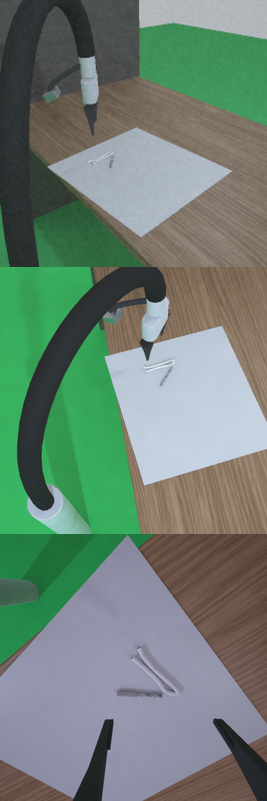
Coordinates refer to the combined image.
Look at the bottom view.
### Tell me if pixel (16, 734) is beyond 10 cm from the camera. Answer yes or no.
yes

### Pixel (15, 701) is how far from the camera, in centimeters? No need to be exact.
26 cm

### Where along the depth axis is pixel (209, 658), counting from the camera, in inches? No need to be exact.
9 in

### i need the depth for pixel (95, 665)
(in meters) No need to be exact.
0.24 m

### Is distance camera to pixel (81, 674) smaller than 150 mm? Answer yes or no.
no

